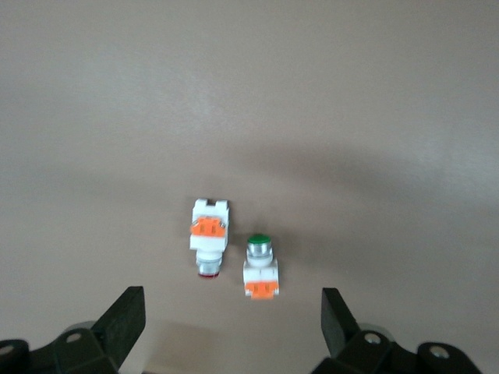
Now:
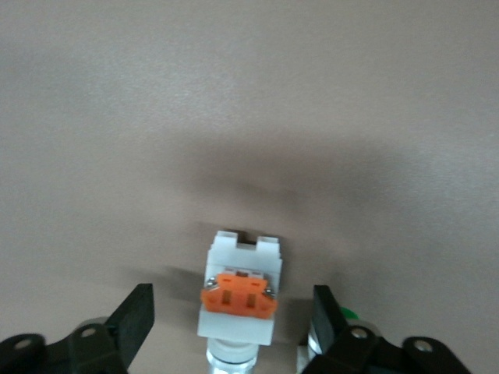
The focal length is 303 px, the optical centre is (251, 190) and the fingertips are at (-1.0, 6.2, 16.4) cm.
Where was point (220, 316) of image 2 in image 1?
[200, 237]
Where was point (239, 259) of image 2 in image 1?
[207, 211]
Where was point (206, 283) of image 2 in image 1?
[192, 223]
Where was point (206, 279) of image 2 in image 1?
[192, 221]
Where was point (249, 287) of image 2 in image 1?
[212, 223]
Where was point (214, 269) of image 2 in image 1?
[196, 216]
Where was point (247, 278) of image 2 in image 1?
[211, 219]
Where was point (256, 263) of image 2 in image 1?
[216, 212]
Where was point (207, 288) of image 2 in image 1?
[193, 225]
